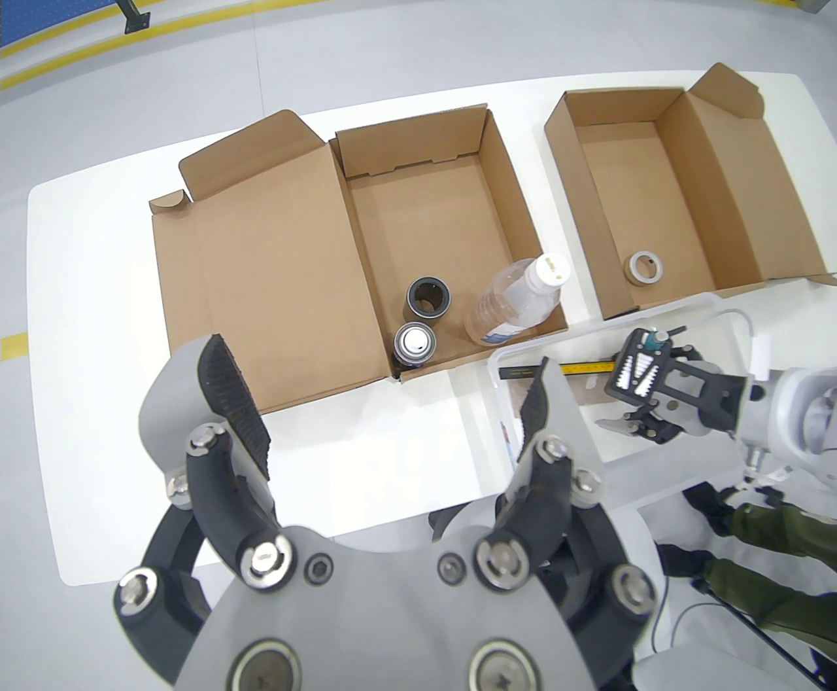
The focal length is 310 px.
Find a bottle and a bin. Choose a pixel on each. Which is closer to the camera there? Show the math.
Bottle: at (510, 307), depth ≈ 29.5 cm
Bin: at (739, 321), depth ≈ 44.4 cm
Comparison: 29.5 < 44.4
Closer: bottle
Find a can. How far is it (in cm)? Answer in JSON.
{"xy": [413, 342], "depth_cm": 32.0}
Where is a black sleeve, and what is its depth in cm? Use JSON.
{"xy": [427, 298], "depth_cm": 38.6}
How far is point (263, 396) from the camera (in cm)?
36.8
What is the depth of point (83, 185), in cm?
43.9
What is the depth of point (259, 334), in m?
0.38
